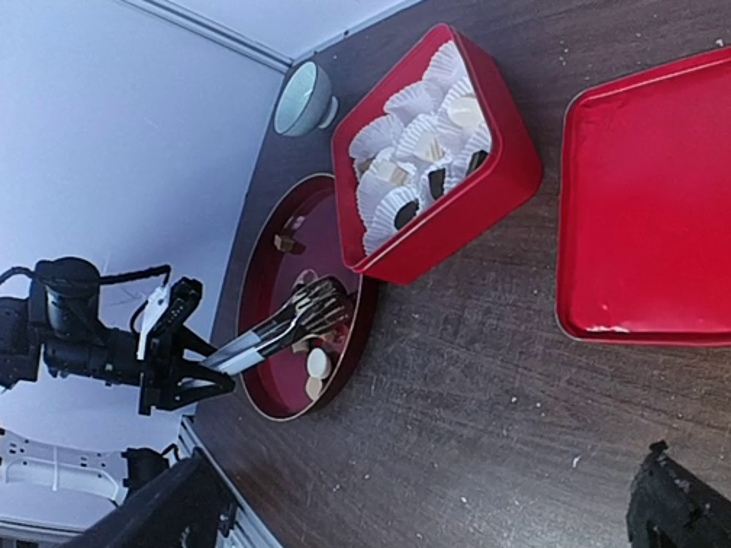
**Question:** How far off are the gripper fingertips from the red box at pixel (502, 184)?
**Answer:** Approximately 28.2 cm

